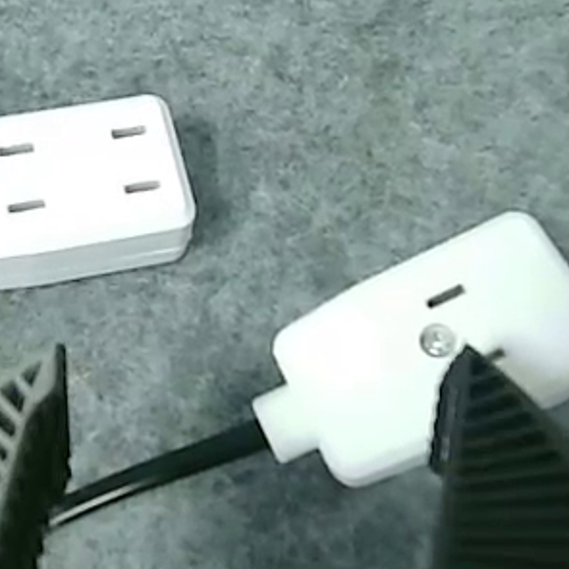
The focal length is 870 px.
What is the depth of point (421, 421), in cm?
14.1
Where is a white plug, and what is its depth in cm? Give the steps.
Pixel: (58, 193)
Endpoints: (25, 115), (53, 282)
Apparent span = √((53 − 25)² + (282 − 115)²) = 169 px
Actual span ≈ 3.4 cm
Depth = focal length × actual span / apparent span = 870 × 3.4 / 169 = 17.5 cm
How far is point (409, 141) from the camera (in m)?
0.184
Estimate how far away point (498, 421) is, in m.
0.107
